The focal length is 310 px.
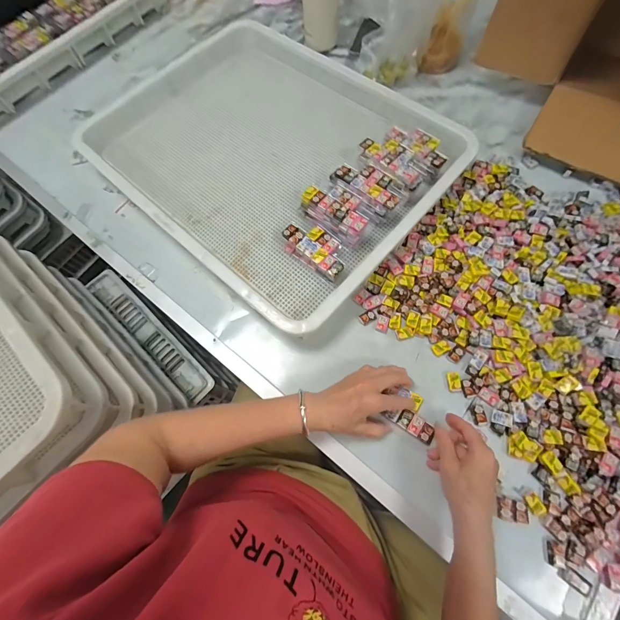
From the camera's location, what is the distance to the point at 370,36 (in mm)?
644

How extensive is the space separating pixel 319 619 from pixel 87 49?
1.191 meters

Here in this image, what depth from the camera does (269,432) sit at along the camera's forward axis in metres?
0.370

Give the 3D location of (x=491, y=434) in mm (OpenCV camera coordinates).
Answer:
(254, 174, 433)

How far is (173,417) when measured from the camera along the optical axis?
342 millimetres

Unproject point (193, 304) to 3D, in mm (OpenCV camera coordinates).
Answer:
(-201, -10, 535)

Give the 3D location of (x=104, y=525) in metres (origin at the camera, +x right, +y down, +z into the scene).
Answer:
(-0.134, 0.140, 0.201)

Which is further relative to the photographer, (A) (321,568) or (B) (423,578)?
(B) (423,578)

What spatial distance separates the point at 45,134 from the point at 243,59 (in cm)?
47.0

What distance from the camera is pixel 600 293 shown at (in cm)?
46.4

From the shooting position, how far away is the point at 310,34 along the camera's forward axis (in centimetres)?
73.8

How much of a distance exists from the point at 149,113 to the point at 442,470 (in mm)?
865

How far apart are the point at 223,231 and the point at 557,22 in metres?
0.687

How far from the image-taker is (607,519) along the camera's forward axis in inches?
14.97

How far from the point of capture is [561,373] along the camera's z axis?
1.410 feet

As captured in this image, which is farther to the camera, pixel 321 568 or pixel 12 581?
pixel 321 568

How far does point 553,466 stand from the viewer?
402mm

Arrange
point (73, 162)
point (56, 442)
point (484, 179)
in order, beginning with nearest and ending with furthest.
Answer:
point (56, 442) → point (484, 179) → point (73, 162)

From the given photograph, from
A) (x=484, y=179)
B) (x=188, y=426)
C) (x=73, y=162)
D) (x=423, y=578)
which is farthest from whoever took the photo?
(x=73, y=162)

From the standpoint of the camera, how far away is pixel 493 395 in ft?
1.461

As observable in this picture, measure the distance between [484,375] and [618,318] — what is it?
0.207m

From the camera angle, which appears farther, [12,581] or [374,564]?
[374,564]

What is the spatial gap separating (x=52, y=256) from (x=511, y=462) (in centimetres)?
116.8
